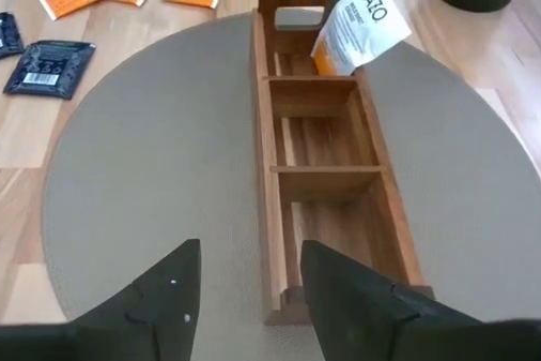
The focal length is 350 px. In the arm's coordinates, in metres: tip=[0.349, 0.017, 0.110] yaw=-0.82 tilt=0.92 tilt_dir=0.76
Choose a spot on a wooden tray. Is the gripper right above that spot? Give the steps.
Wooden tray: at (330, 199)
Going straight down, the gripper lands at: (241, 330)
Gap right in the image: about 0.063 m
Gap up in the image: about 0.082 m
Image right, in the arm's axes = (cos(yaw), sin(yaw)) = (cos(-0.82), sin(-0.82)) = (0.682, -0.731)
Image up, in the arm's axes = (-sin(yaw), cos(yaw)) = (0.731, 0.682)
Move = gap right * image right + gap up * image up = 0.063 * (0.682, -0.731) + 0.082 * (0.731, 0.682) = (0.103, 0.010) m
Target = tip + move = (0.349, 0.017) + (0.103, 0.010) = (0.452, 0.027) m
Distance to move = sqrt(0.103^2 + 0.010^2) = 0.103 m
Lined up (within 0.02 m)? 0.103 >= 0.02, so no
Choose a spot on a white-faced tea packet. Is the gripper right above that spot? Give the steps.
White-faced tea packet: at (365, 28)
Going straight down, the gripper lands at: (241, 330)
Gap right in the image: about 0.089 m
Gap up in the image: about 0.185 m
Image right, in the arm's axes = (cos(yaw), sin(yaw)) = (cos(-0.82), sin(-0.82)) = (0.682, -0.731)
Image up, in the arm's axes = (-sin(yaw), cos(yaw)) = (0.731, 0.682)
Move = gap right * image right + gap up * image up = 0.089 * (0.682, -0.731) + 0.185 * (0.731, 0.682) = (0.196, 0.061) m
Target = tip + move = (0.349, 0.017) + (0.196, 0.061) = (0.545, 0.078) m
Distance to move = sqrt(0.196^2 + 0.061^2) = 0.205 m
Lined up (within 0.02 m)? 0.205 >= 0.02, so no
